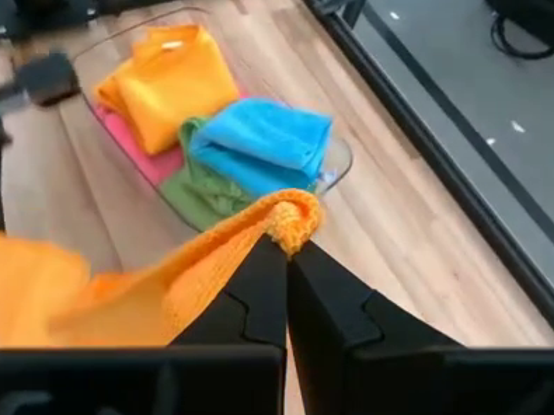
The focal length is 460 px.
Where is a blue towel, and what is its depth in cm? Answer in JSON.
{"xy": [261, 142], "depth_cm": 37.9}
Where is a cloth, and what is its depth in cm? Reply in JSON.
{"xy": [171, 86], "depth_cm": 44.4}
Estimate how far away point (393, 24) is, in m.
2.022
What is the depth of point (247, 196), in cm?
38.8
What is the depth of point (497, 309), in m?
0.491
